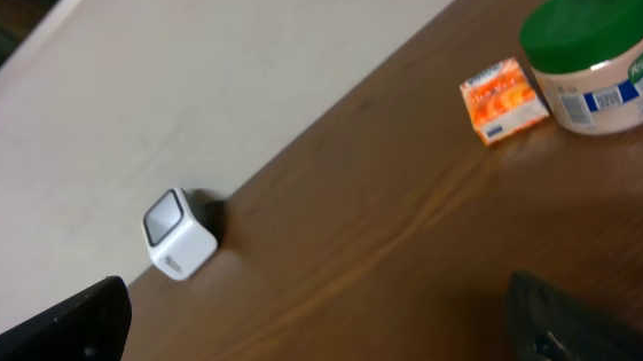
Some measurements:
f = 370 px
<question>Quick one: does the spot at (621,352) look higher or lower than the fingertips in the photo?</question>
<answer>lower</answer>
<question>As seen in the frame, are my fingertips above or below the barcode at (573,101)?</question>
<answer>below</answer>
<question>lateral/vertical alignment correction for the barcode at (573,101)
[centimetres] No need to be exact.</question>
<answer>right 17 centimetres, then up 1 centimetre</answer>
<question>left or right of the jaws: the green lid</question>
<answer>right</answer>
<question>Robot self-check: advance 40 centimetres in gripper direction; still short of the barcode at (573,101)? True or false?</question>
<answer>false</answer>
